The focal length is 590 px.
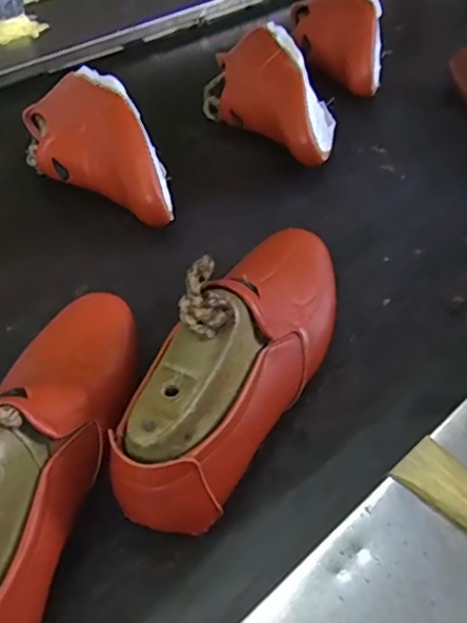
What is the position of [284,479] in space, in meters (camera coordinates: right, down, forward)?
(0.033, 0.109, 0.381)

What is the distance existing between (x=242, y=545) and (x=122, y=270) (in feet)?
0.881

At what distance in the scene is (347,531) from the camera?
1.022ft

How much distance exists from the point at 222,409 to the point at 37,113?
470mm

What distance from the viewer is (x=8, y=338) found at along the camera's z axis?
1.554ft

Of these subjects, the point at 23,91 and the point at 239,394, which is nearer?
the point at 239,394

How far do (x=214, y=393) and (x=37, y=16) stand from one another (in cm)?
80.2

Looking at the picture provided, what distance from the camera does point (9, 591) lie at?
0.281 metres

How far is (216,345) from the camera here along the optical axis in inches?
13.43

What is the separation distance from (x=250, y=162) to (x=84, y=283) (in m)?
0.234

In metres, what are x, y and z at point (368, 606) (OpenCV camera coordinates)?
(0.066, 0.143, 0.285)

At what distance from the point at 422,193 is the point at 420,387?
9.86 inches

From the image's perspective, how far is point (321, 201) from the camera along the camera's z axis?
1.928 feet

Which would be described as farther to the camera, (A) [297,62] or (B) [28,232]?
(A) [297,62]

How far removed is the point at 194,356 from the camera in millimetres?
340

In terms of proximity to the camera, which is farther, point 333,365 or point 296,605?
point 333,365

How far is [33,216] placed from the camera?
0.579 meters

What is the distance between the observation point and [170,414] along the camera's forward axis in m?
0.314

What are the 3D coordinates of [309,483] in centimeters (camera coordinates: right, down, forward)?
(4.9, 11.2, 38.1)

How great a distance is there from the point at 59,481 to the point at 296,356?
0.561 feet

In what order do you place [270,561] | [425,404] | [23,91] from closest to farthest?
[270,561] → [425,404] → [23,91]

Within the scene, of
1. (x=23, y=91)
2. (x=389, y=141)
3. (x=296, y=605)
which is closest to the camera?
(x=296, y=605)

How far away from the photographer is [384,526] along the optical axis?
1.024 feet
